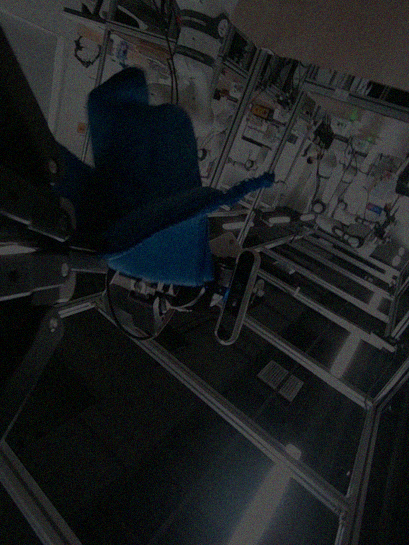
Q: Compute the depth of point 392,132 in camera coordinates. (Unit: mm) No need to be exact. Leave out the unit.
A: 2164
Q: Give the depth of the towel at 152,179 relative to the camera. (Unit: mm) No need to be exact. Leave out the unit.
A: 190
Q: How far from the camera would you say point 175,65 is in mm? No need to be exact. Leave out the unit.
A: 870
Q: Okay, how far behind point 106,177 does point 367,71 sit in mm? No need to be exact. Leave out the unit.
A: 979
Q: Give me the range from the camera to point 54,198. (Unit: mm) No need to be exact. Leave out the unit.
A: 121
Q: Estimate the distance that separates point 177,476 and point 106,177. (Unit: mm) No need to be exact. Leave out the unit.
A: 2845
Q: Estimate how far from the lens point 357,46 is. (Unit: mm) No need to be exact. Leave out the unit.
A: 970
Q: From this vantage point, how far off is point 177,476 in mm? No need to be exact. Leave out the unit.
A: 2528
